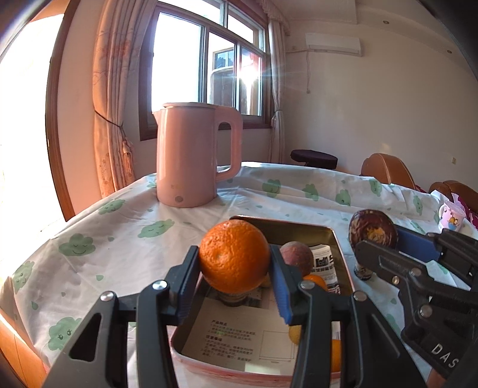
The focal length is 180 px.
Question: Please state which is smaller in reality, the pink kettle or the orange near 234,255.
Answer: the orange

Question: In camera depth, does carrying the orange near 234,255 to the pink kettle take it farther from the lens or closer to the lens?
Answer: farther

Question: Which way, left or right, should the pink kettle be dragged across the image to reach the brown fruit near 296,253?
Answer: right

Question: To head to the pink kettle, should the orange near 234,255 move down or up in the image?
Answer: up

Question: Quick one: is the orange near 234,255 farther from the lens than the brown fruit near 296,253, or closer?
Answer: closer

Question: which way does the pink kettle move in the image to get to the brown fruit near 296,253, up or down?
Answer: down

